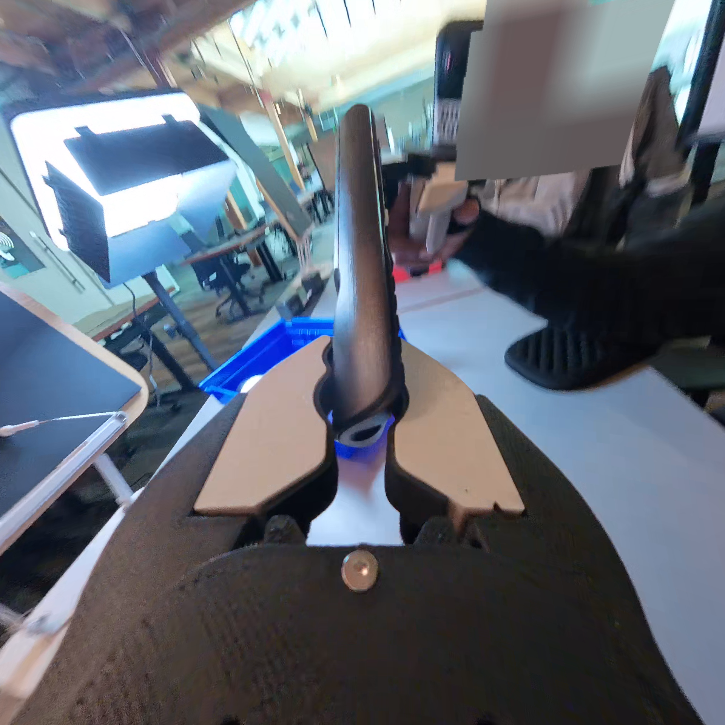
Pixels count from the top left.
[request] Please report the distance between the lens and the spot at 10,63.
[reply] 356 cm
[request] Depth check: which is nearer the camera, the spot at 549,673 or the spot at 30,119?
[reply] the spot at 549,673
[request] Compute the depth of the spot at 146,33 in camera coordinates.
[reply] 383 cm
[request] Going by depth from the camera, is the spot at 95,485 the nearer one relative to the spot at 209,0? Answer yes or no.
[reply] yes
